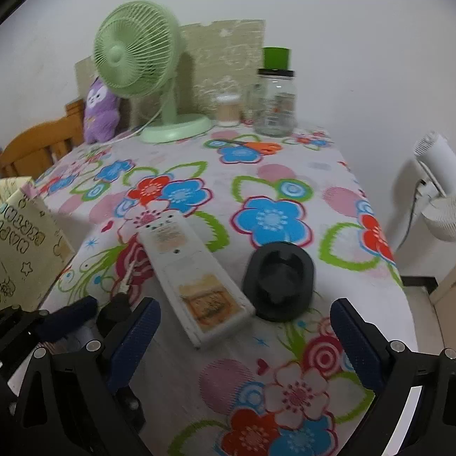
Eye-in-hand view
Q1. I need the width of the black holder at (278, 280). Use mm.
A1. 54

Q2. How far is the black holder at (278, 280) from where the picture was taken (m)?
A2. 0.16

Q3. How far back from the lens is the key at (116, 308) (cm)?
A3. 14

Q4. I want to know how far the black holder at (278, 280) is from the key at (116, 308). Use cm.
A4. 12

